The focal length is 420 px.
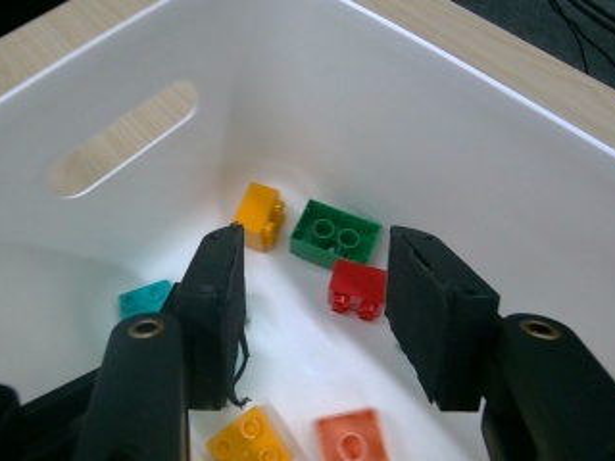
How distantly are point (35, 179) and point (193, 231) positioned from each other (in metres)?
0.11

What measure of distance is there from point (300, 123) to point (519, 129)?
119mm

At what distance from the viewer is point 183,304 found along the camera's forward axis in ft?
0.22

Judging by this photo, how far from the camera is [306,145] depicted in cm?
24.7

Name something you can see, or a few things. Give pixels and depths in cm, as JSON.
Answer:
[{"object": "orange brick", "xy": [350, 436], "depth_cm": 21.8}, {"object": "green brick", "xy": [337, 233], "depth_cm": 25.5}, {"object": "red brick", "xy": [358, 285], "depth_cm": 22.9}]

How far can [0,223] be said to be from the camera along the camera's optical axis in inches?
6.51

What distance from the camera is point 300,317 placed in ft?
0.83

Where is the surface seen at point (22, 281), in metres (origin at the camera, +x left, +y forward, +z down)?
(0.126, 0.175, 0.022)

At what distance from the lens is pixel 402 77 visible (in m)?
0.17

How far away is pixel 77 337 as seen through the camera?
0.20 m

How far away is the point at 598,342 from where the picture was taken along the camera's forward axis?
0.18m

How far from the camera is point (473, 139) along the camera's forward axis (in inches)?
6.49

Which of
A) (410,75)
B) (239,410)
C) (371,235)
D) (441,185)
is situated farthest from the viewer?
(371,235)

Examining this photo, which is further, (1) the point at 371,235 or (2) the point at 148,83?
(1) the point at 371,235

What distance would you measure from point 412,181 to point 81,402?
177 mm

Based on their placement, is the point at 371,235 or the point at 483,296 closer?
the point at 483,296

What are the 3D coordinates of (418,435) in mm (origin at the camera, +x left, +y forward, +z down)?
(-58, 225, 109)

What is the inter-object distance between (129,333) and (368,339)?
19.9cm
